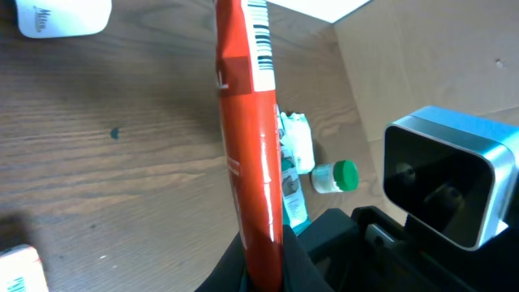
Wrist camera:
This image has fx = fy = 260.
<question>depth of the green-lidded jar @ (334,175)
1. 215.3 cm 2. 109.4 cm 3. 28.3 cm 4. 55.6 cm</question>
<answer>4</answer>
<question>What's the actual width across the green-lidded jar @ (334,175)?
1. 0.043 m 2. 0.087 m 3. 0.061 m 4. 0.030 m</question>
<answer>3</answer>
